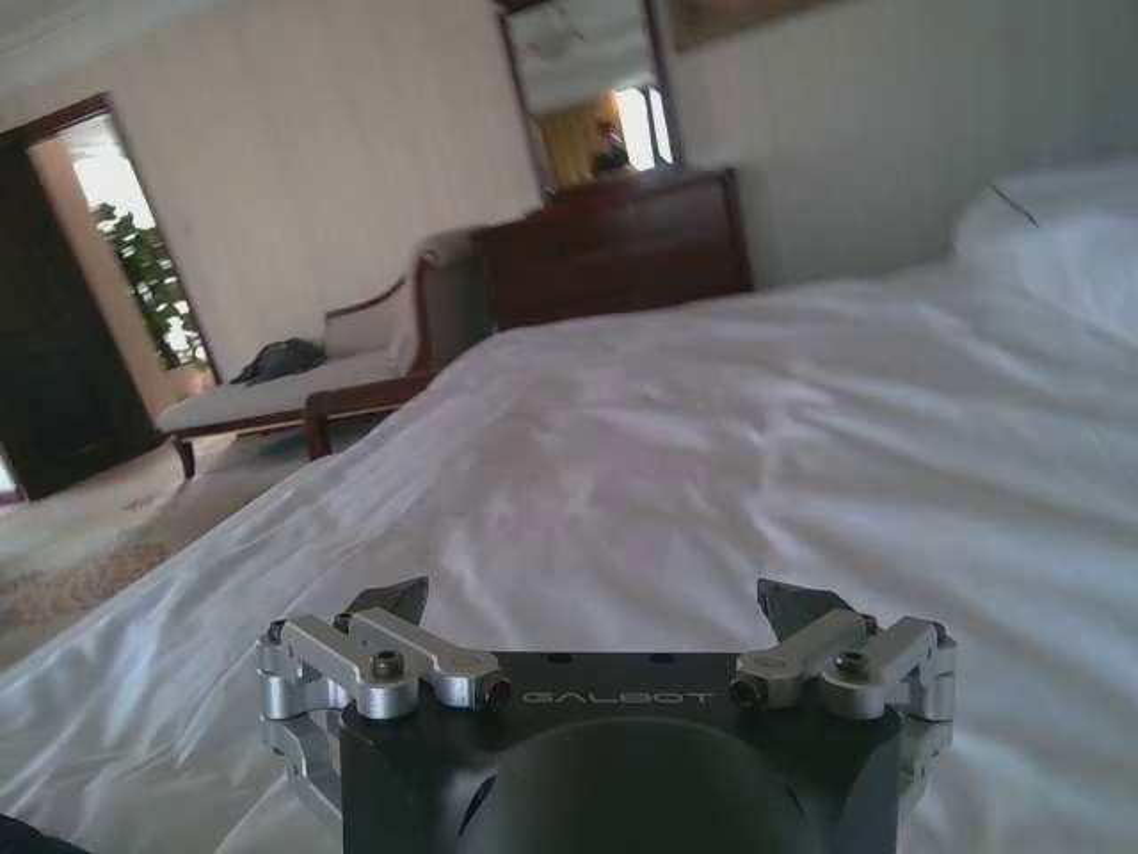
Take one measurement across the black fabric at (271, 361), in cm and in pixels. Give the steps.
Physical span ~ 42.0 cm
Opposite edges: (245, 368), (321, 349)
Apparent span = sqrt((321 - 245)**2 + (368 - 349)**2) = 78 px
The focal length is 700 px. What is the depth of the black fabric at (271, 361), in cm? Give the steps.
Distance = focal length * physical span / apparent span = 700 * 42.0 / 78 = 376.9 cm
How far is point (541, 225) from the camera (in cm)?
300.8
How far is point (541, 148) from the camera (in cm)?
330.7
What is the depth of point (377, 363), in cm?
339.4
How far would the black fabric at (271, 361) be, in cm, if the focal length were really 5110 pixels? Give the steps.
Distance = focal length * physical span / apparent span = 5110 * 42.0 / 78 = 2751.5 cm
